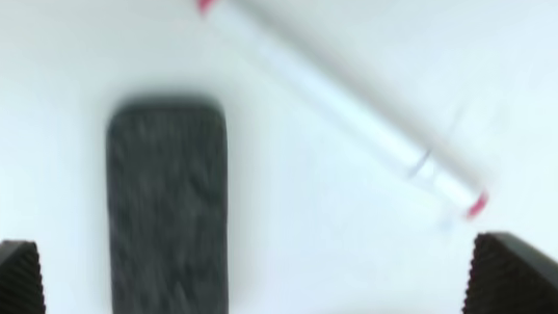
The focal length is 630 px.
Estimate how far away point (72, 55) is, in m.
0.267
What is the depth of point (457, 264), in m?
0.301
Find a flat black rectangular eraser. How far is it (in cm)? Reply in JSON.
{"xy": [168, 219], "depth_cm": 26.8}
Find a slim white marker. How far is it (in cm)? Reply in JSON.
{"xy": [338, 100], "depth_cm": 27.5}
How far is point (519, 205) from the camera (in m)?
0.295
